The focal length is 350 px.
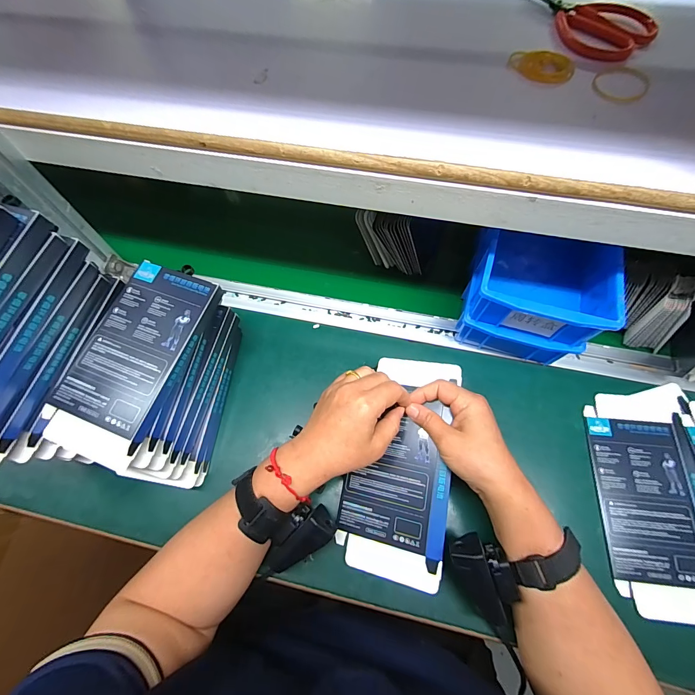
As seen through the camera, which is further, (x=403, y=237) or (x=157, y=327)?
(x=403, y=237)

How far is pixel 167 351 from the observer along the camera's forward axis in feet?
1.071

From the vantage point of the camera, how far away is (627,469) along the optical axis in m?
0.406

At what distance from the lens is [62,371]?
0.326 m

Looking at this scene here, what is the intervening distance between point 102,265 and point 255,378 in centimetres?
26.7

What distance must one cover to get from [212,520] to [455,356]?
1.105 feet

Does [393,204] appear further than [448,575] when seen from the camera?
No

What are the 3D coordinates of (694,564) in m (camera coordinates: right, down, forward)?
(0.353, 0.221, 0.372)

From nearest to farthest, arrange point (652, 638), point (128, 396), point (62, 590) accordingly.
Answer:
point (128, 396), point (652, 638), point (62, 590)

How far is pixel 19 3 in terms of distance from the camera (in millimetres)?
437

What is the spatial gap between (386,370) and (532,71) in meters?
0.319

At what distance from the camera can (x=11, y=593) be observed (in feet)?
1.323

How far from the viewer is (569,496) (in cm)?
40.7

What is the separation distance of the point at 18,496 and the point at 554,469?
0.621 m

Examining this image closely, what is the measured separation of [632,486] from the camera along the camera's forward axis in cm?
39.8

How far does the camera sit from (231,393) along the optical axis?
1.449 ft

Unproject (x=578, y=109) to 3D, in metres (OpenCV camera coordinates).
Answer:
(0.200, -0.208, 0.310)

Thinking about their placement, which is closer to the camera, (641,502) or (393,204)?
(393,204)

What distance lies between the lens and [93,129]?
30.3cm

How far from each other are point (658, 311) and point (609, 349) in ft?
0.253

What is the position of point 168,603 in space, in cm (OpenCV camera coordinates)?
(-15.5, 22.1, 29.8)

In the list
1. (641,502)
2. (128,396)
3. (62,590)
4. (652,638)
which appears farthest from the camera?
(62,590)

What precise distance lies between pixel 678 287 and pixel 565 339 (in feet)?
0.424
